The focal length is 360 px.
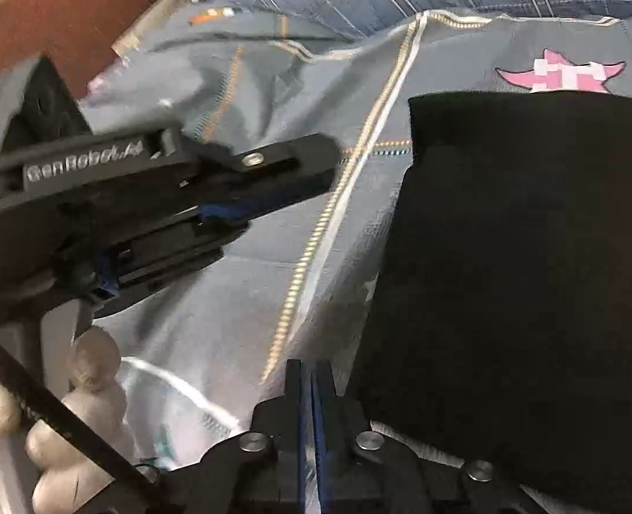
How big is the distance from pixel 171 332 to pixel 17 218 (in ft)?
0.723

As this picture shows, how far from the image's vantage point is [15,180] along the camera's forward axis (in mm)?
69

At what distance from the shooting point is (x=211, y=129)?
0.341 m

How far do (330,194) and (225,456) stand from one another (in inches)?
7.87

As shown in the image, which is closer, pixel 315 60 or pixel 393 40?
pixel 393 40

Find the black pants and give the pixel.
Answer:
(568, 294)

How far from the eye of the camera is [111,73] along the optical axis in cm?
40.8

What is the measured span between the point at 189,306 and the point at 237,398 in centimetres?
10.3

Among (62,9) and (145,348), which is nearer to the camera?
(145,348)

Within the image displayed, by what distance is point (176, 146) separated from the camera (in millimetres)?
96

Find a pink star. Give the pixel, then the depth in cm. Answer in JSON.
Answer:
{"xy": [562, 76], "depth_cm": 18.1}

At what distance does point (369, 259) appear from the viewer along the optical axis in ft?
0.636

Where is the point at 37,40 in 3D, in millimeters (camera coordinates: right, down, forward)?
(-446, -366, 368)

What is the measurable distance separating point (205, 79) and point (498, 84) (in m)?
0.287

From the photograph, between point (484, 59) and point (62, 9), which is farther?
point (62, 9)

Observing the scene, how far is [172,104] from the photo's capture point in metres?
0.328

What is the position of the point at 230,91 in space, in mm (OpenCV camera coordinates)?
(-90, -180, 349)

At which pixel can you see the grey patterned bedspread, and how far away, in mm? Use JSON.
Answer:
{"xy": [288, 95], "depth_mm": 363}

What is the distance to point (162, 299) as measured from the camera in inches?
11.64

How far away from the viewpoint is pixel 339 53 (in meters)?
0.368
